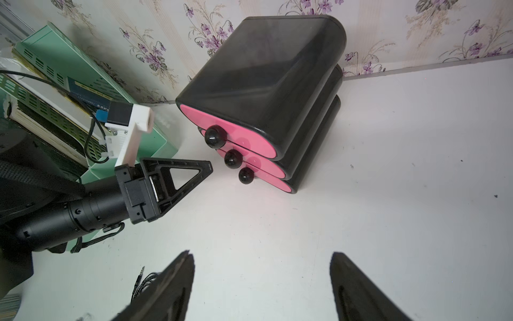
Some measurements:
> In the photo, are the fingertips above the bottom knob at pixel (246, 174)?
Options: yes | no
no
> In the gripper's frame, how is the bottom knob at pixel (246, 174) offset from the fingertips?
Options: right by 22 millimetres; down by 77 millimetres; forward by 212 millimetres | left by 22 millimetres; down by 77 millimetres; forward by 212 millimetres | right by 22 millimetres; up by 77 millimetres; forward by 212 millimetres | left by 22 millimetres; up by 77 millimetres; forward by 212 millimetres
left by 22 millimetres; down by 77 millimetres; forward by 212 millimetres
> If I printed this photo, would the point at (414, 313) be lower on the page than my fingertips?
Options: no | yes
yes
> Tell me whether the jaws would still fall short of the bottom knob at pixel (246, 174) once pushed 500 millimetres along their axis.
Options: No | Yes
No
